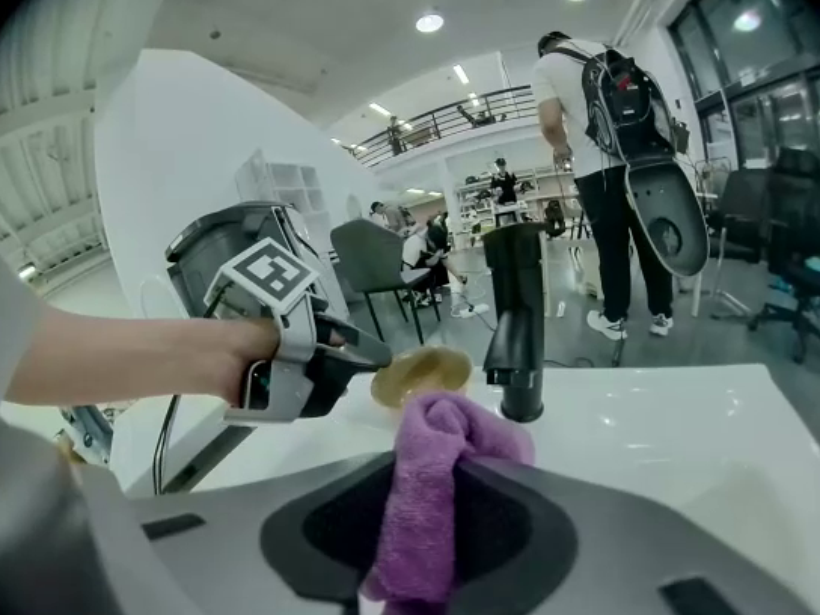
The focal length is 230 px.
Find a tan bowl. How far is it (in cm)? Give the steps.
Location: (428, 368)
Endpoints: (371, 389), (470, 362)
Span in the image = sqrt((470 - 371)^2 + (389 - 362)^2) = 103 px
Actual span ≈ 11.8 cm
Depth = focal length * actual span / span in the image = 230 * 11.8 / 103 = 26.3 cm
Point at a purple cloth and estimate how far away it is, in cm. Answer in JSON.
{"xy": [445, 428], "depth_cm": 9.7}
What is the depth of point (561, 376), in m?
0.230
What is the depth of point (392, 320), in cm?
182.9
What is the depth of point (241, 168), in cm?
137.8
